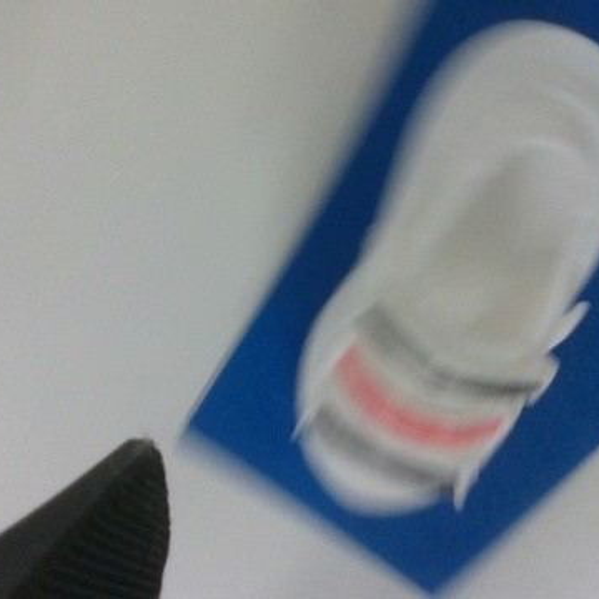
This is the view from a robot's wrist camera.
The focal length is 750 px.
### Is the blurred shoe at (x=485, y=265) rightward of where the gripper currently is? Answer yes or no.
yes

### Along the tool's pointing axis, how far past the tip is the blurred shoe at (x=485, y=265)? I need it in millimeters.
78

